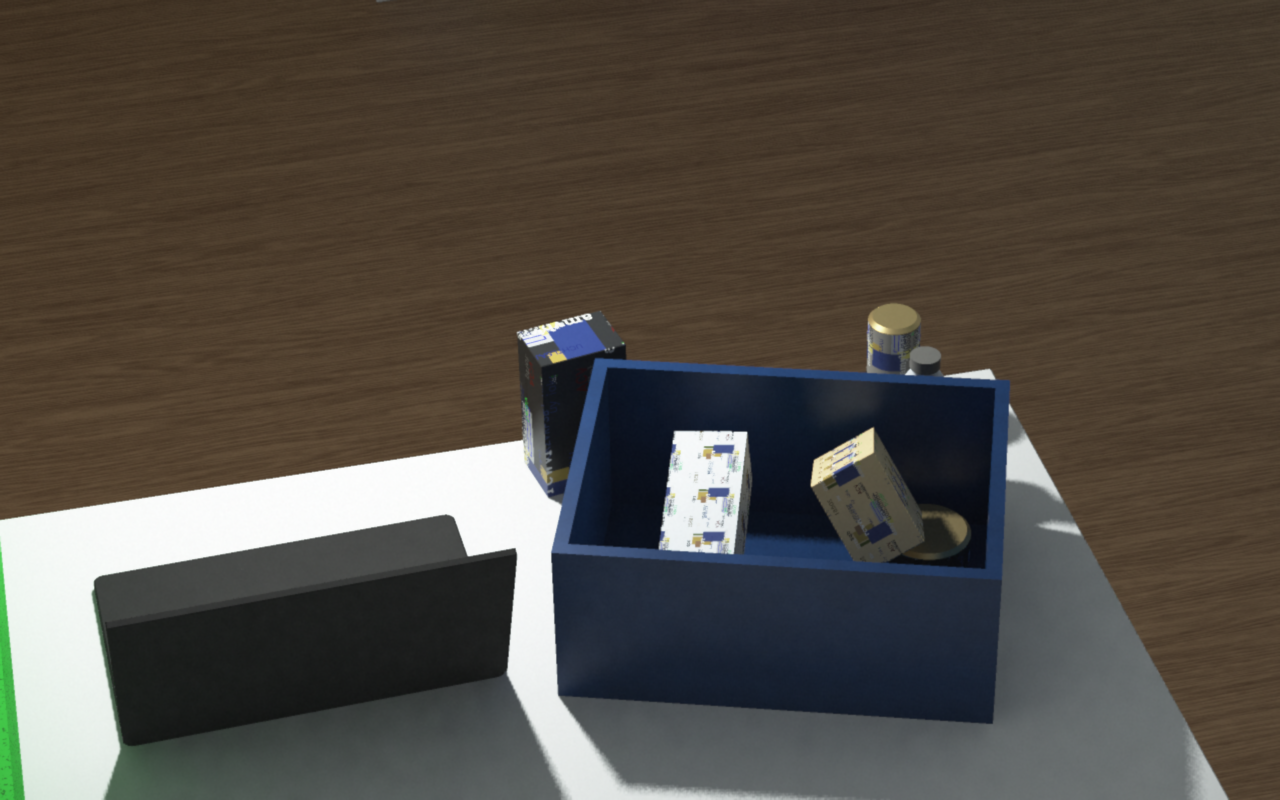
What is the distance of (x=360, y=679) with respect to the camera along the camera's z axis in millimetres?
2788

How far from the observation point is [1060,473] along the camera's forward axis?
4.44 metres

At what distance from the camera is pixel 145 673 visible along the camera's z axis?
2676 millimetres

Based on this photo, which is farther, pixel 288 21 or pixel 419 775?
pixel 288 21

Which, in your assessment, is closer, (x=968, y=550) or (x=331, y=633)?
(x=331, y=633)

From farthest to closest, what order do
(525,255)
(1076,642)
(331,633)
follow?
1. (525,255)
2. (1076,642)
3. (331,633)

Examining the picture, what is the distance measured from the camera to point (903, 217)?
4999 millimetres

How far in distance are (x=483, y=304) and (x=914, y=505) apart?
1995 mm

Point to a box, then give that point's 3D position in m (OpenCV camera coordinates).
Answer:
(559, 390), at (-0.079, -0.009, 2.999)

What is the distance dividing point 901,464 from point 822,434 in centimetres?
8.3

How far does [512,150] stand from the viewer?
519.3cm

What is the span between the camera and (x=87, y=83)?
5406mm

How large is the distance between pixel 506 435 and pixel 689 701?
175.9 cm

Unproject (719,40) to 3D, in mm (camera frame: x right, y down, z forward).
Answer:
(142, -643, 5481)

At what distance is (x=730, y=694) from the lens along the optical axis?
2804mm

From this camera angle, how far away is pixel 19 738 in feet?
9.18

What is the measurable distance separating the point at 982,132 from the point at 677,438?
7.955 ft

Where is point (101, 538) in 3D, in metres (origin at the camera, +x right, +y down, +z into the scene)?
(-0.533, 0.137, 3.033)
